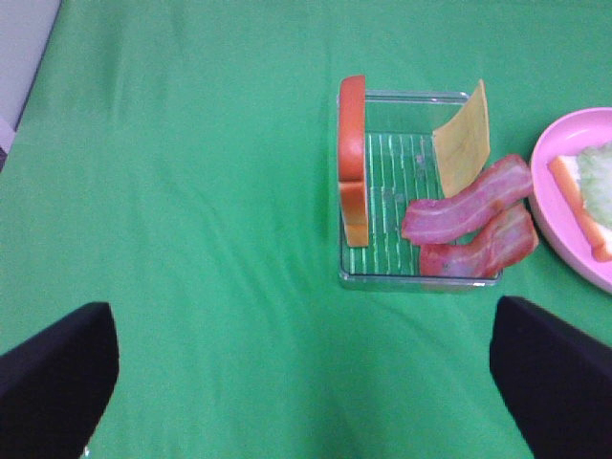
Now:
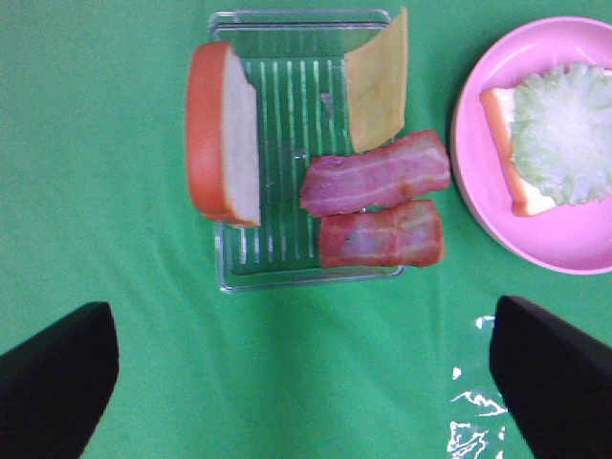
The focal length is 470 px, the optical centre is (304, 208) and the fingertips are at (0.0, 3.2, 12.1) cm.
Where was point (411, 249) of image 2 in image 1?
[506, 250]
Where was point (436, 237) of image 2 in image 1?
[528, 231]
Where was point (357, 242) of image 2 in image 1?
[453, 269]
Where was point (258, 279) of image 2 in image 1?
[368, 278]
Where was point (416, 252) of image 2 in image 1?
[511, 251]
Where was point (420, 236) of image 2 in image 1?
[513, 236]
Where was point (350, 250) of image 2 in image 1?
[447, 274]
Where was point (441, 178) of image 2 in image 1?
[526, 186]
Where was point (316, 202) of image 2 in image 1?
[415, 233]
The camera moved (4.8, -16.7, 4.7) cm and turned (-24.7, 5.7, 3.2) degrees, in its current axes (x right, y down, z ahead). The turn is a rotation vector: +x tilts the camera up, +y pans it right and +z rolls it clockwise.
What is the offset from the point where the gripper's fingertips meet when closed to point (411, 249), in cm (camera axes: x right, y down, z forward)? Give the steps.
Same point in image 1: (506, 250)
Lens distortion: small
With the camera's turn undone = (506, 250) rotated by (24.7, -5.7, -3.2) degrees = (459, 32)
Shift in y = 32 - 249 = -217 px
Pixels from centre = 32 - 208 = -176 px
Depth = (focal length × move down - pixels from centre × move ahead) / shift = (470 × (-16.7) - (-176) × 4.7) / (-217) = (-7849 - (-827.2)) / (-217) = -7021.8 / (-217) = 32.4 cm
Right of the camera = (x - centre x) × depth / focal length = (411 - 304) × 32.4 / 470 = 7.4 cm
Down from the camera = (y - centre y) × depth / focal length = (249 - 208) × 32.4 / 470 = 2.8 cm
Offset = (right, down, depth) - fingertips = (7.4, 2.8, 32.4) - (0.0, 3.2, 12.1) = (7.4, -0.4, 20.3) cm
Would the fingertips close on that exact spot? no
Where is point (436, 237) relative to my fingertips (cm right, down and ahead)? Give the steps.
Same point in image 1: (528, 231)
Lens distortion: small
With the camera's turn undone = (528, 231) rotated by (24.7, -5.7, -3.2) degrees = (483, 10)
Shift in y = 10 - 237 = -227 px
Pixels from centre = 10 - 208 = -198 px
Depth = (focal length × move down - pixels from centre × move ahead) / shift = (470 × (-16.7) - (-198) × 4.7) / (-227) = (-7849 - (-930.6)) / (-227) = -6918.4 / (-227) = 30.5 cm
Right of the camera = (x - centre x) × depth / focal length = (436 - 304) × 30.5 / 470 = 8.6 cm
Down from the camera = (y - centre y) × depth / focal length = (237 - 208) × 30.5 / 470 = 1.9 cm
Offset = (right, down, depth) - fingertips = (8.6, 1.9, 30.5) - (0.0, 3.2, 12.1) = (8.6, -1.3, 18.4) cm
Would the fingertips close on that exact spot? no
